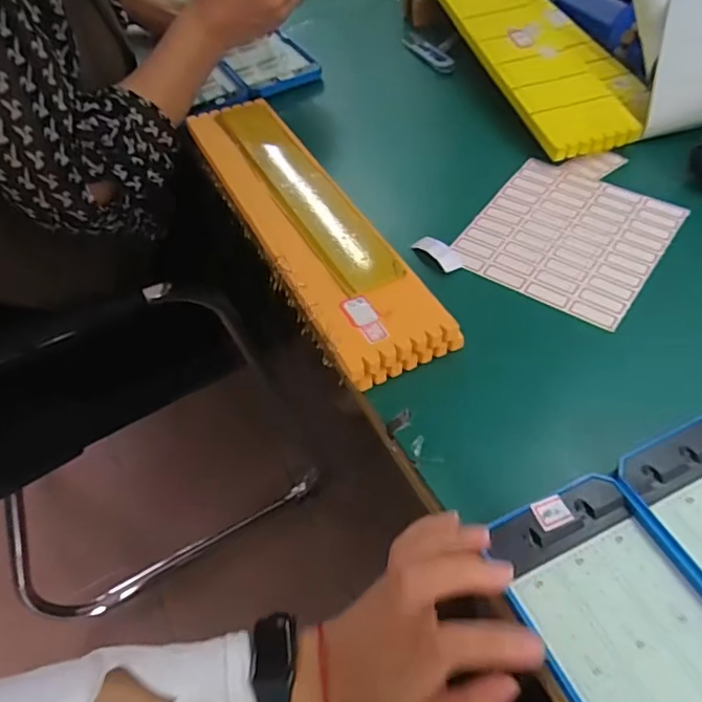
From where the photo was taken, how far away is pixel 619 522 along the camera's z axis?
312mm

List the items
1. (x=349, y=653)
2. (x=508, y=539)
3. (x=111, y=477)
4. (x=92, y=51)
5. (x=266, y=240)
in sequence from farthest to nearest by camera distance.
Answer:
(x=111, y=477)
(x=92, y=51)
(x=266, y=240)
(x=349, y=653)
(x=508, y=539)

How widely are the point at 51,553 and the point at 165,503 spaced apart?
236mm

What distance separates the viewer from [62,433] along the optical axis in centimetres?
74.4

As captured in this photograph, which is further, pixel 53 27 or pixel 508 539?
pixel 53 27

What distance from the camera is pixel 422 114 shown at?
0.659 meters

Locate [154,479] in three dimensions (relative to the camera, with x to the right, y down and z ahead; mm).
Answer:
(-420, 274, 1246)

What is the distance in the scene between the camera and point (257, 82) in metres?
0.633

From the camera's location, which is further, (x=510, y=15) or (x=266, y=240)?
(x=510, y=15)

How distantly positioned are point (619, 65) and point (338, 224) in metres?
0.352

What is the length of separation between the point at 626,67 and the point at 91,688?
0.664 m

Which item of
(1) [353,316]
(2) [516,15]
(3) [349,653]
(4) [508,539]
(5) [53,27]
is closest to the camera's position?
(4) [508,539]

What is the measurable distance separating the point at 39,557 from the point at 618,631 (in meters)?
1.079

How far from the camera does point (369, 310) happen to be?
39.1cm

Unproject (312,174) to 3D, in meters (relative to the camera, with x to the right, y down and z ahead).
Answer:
(-0.032, -0.149, 0.491)

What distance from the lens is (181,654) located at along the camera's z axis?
337 mm

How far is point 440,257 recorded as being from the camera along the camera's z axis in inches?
17.54

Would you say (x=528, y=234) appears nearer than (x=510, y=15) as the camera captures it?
Yes

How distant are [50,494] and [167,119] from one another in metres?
0.827

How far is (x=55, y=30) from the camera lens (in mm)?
487

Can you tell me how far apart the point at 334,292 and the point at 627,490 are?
21.6 cm

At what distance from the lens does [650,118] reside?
511mm

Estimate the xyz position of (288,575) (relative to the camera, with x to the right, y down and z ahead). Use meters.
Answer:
(-0.116, 0.418, 1.085)
